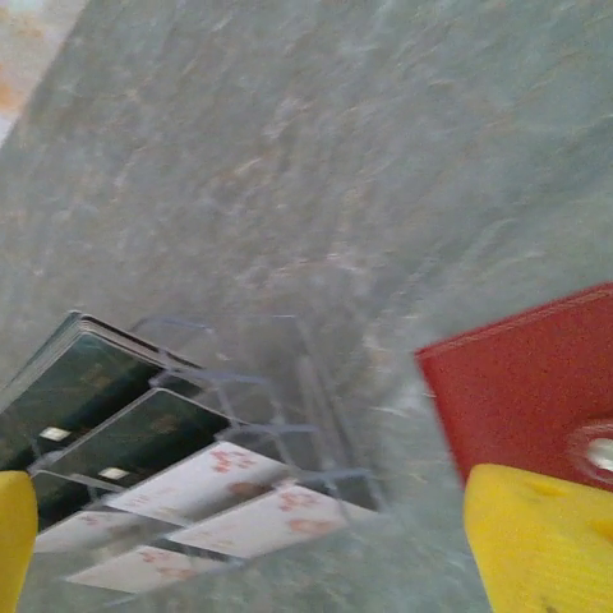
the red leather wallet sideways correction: 10.5 cm right
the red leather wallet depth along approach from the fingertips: 7.6 cm
